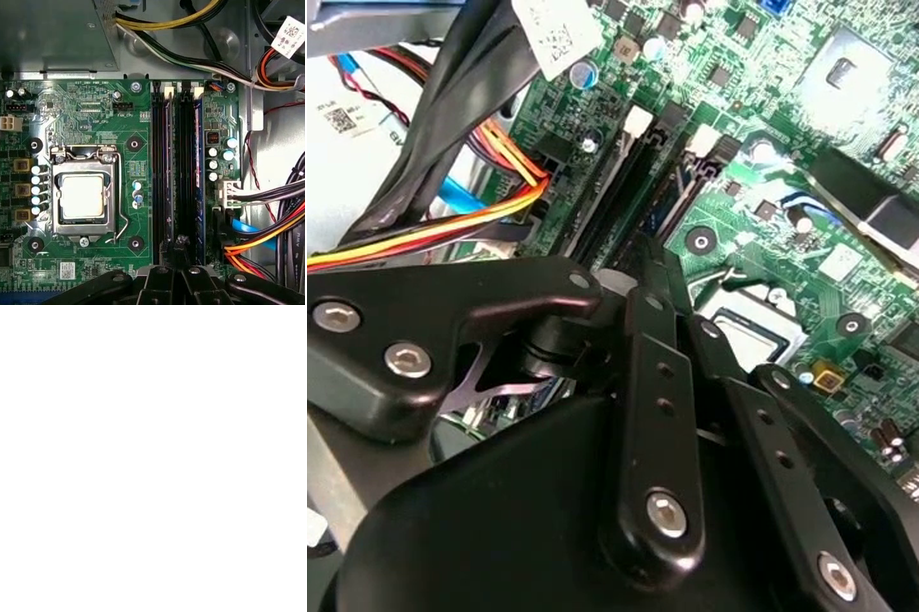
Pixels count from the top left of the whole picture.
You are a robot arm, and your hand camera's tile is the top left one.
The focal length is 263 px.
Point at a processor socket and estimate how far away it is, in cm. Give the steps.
Pixel: (81, 196)
Edges: (85, 145), (85, 235)
Span in the image = 235 - 145 = 90 px
True span ≈ 6.6 cm
Depth = focal length * true span / span in the image = 263 * 6.6 / 90 = 19.3 cm
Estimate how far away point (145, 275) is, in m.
0.108
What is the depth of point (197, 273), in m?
0.111
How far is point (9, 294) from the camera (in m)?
0.192
